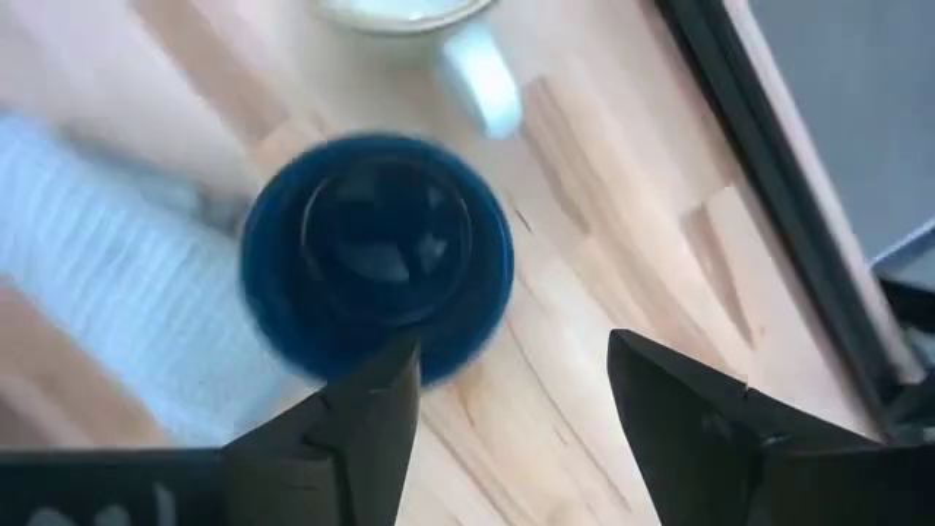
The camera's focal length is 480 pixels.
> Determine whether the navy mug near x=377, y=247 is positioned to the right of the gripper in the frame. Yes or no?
no
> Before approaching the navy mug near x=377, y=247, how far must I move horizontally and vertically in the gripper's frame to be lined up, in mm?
58 mm left / 22 mm down
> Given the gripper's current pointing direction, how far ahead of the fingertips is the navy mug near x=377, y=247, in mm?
about 137 mm
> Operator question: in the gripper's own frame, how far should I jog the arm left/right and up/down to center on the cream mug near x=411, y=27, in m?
0.029 m left / 0.074 m up
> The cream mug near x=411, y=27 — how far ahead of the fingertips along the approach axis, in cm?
about 6.9 cm
